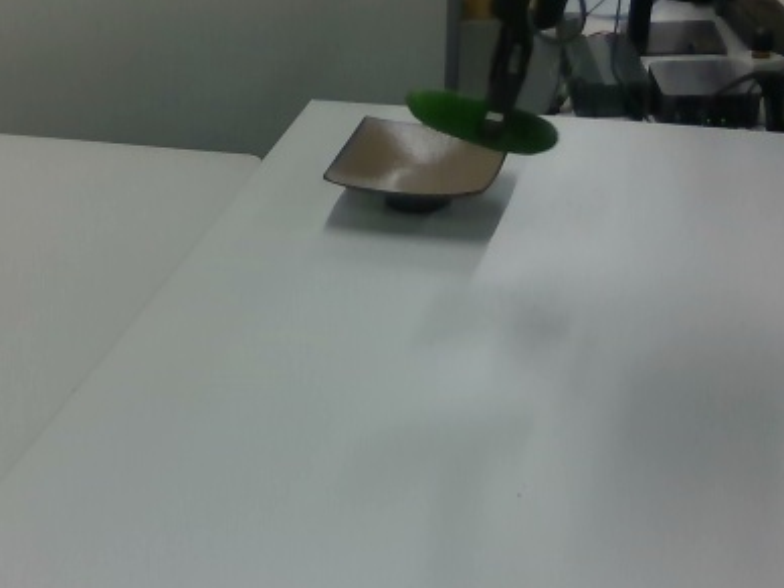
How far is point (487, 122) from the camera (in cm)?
128.1
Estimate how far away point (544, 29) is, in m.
1.204
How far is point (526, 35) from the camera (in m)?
1.205
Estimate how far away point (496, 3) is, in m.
1.207
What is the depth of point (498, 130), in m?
1.285
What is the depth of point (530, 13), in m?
1.189
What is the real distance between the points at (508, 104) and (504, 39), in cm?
6.3
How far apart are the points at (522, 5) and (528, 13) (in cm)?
1.0
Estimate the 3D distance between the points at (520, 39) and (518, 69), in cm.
3.2
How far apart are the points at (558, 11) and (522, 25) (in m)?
0.037
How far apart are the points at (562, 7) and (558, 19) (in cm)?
1.3
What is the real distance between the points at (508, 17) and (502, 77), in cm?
5.7
